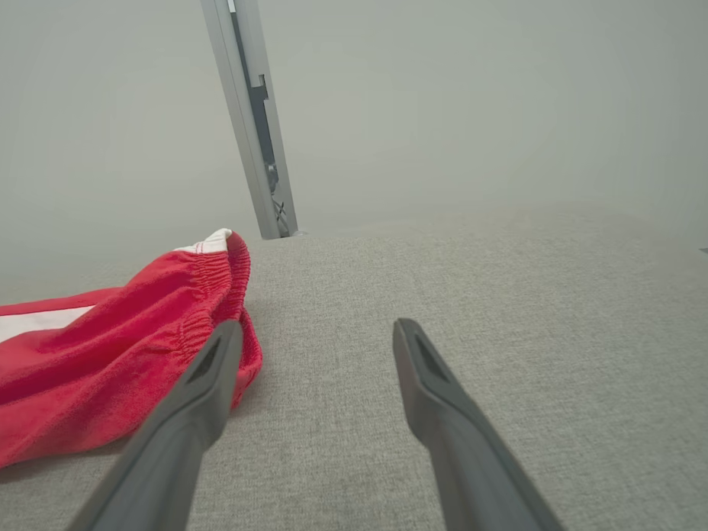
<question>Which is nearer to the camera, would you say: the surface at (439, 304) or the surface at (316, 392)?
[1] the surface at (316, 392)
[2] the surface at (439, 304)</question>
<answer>1</answer>
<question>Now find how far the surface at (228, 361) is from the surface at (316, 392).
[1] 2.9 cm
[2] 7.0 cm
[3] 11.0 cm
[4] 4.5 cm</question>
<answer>3</answer>
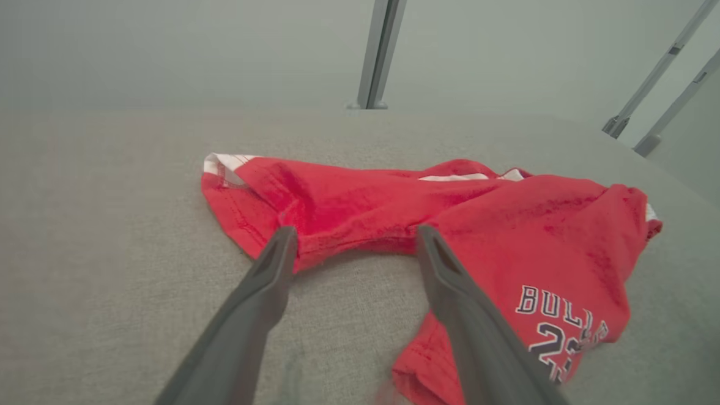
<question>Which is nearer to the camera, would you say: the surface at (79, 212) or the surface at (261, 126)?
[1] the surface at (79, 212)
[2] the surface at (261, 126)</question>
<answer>1</answer>
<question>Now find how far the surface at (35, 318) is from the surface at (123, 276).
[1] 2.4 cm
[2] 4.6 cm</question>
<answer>2</answer>
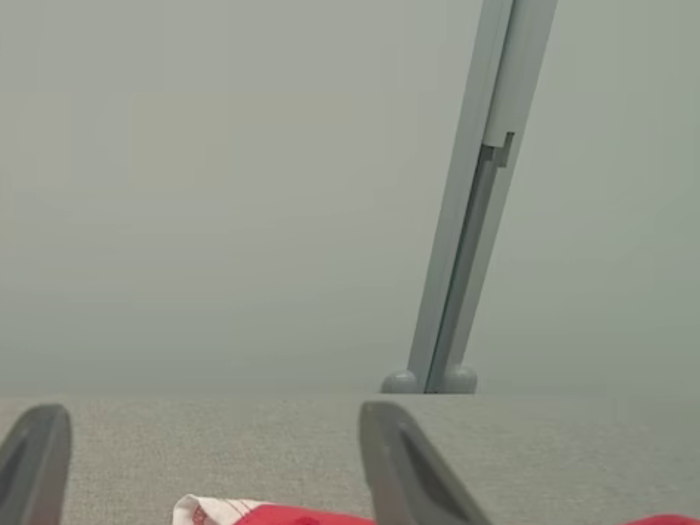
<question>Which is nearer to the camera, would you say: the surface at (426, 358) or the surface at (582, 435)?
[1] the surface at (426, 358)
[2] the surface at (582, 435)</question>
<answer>2</answer>
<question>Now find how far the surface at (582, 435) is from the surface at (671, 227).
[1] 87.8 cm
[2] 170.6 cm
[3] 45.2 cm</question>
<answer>3</answer>
